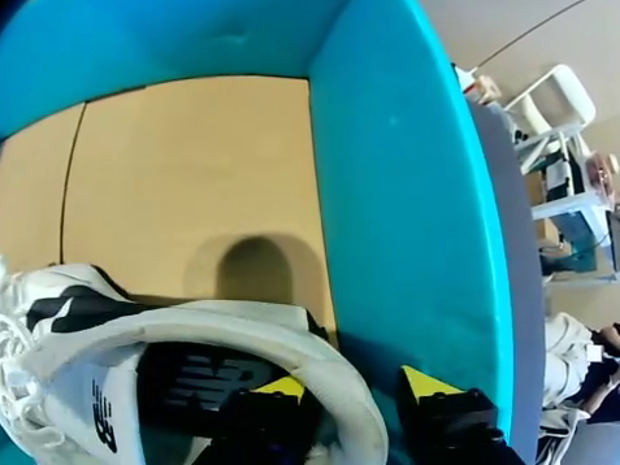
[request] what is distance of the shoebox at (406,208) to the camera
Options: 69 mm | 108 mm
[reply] 108 mm
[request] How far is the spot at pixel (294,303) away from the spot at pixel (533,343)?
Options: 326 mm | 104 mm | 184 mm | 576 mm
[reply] 326 mm
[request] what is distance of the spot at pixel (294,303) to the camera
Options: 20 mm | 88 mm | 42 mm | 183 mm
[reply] 183 mm
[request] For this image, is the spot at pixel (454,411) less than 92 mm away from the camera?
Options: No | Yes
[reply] Yes
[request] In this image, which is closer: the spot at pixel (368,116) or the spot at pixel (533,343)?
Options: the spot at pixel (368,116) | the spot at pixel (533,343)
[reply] the spot at pixel (368,116)
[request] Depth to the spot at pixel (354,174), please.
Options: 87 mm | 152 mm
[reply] 152 mm
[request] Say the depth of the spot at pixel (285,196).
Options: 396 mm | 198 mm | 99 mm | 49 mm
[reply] 198 mm
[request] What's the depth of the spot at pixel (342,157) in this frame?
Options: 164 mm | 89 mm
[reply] 164 mm
